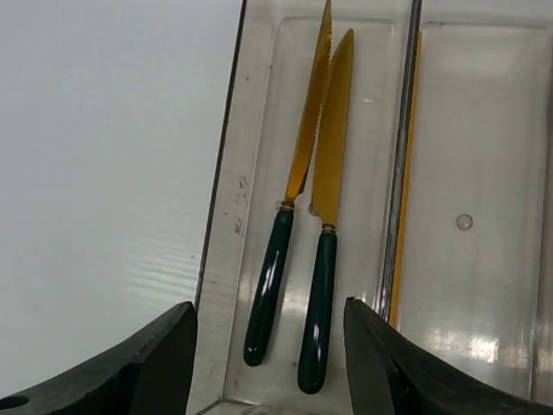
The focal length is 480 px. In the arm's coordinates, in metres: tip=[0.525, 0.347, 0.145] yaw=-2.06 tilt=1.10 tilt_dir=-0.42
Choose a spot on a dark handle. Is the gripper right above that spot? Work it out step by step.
Dark handle: pixel (314, 353)
Spot straight below the gripper: (303, 328)
Error right in the image ≈ 0.005 m
Error up in the image ≈ -0.012 m
Image right, in the arm's axes = (cos(yaw), sin(yaw)) = (cos(-2.06), sin(-2.06)) = (-0.470, -0.883)
Image up, in the arm's axes = (-sin(yaw), cos(yaw)) = (0.883, -0.470)
Move = error right × image right + error up × image up = 0.005 × (-0.470, -0.883) + (-0.012) × (0.883, -0.470) = (-0.013, 0.001) m
New position = tip + move = (0.525, 0.347) + (-0.013, 0.001) = (0.512, 0.348) m
Length of the move = √((-0.013)² + 0.001²) = 0.013 m
Lined up (within 0.02 m)? 0.013 < 0.02, so yes
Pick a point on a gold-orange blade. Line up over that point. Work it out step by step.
Gold-orange blade: pixel (314, 97)
Spot straight below the gripper: (303, 328)
Error right in the image ≈ 0.009 m
Error up in the image ≈ 0.123 m
Image right, in the arm's axes = (cos(yaw), sin(yaw)) = (cos(-2.06), sin(-2.06)) = (-0.470, -0.883)
Image up, in the arm's axes = (-sin(yaw), cos(yaw)) = (0.883, -0.470)
Move = error right × image right + error up × image up = 0.009 × (-0.470, -0.883) + 0.123 × (0.883, -0.470) = (0.104, -0.066) m
New position = tip + move = (0.525, 0.347) + (0.104, -0.066) = (0.629, 0.281) m
Length of the move = √(0.104² + (-0.066)²) = 0.123 m
Lined up already (within 0.02 m)? 0.123 ≥ 0.02, so no
